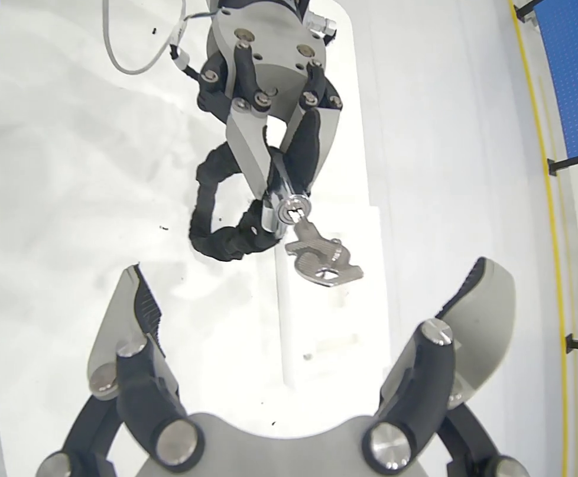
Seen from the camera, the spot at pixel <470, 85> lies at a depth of 183.3 cm.
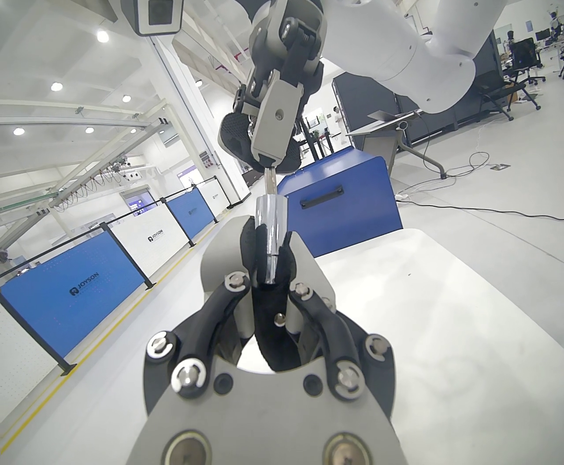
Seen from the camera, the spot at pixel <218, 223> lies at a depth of 535.6 cm.
